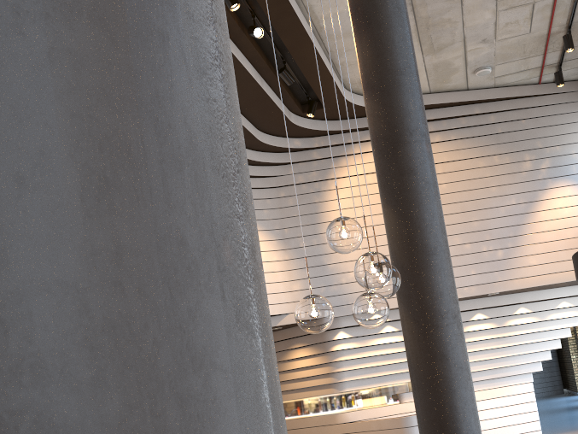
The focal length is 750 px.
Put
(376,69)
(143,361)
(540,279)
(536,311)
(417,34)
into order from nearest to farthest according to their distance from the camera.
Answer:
(143,361)
(376,69)
(417,34)
(540,279)
(536,311)

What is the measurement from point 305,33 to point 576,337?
17.2 metres

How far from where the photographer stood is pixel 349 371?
12871 mm

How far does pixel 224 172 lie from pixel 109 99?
74 millimetres

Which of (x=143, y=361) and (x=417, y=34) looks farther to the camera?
(x=417, y=34)

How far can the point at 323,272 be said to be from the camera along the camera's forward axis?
12593 mm

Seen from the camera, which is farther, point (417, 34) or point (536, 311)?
point (536, 311)

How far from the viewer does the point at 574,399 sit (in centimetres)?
2348

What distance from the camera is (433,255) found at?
456 centimetres

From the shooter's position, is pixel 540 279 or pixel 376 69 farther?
pixel 540 279

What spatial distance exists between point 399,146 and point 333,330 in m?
8.33

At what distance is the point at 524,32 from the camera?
36.3 ft

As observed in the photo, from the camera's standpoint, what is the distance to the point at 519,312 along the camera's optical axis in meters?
13.3

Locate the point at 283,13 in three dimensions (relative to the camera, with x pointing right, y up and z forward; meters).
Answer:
(-0.05, 2.36, 9.17)

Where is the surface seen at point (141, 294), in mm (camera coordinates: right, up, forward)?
(-55, -29, 281)

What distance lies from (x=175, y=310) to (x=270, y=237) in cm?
1242

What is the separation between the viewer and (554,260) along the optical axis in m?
12.5

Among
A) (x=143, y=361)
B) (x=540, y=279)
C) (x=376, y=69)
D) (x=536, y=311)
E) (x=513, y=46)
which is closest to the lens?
(x=143, y=361)

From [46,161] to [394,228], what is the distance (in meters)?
4.46

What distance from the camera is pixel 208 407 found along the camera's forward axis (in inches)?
11.6

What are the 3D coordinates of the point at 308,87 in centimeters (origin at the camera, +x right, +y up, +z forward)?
(30, 194, 1173)

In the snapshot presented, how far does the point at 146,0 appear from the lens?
1.08 feet

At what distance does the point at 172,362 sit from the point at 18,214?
8 cm
